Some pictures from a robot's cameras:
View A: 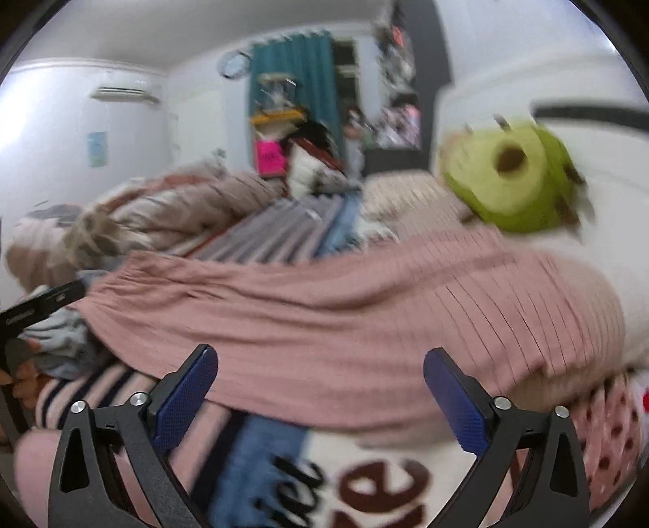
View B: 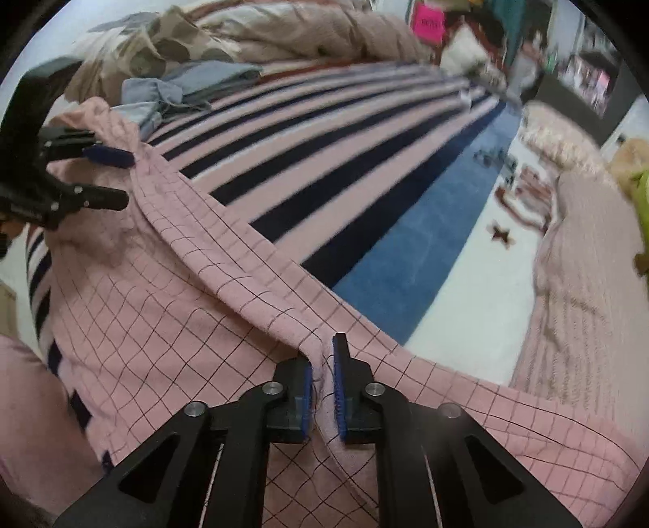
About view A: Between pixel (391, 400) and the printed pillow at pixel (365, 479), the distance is 80mm.
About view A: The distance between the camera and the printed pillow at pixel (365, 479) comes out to 157mm.
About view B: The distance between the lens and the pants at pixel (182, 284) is 173mm.
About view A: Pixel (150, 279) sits 510mm from the camera.
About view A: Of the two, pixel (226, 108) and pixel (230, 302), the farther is pixel (226, 108).
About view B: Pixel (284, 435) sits 64mm from the camera.
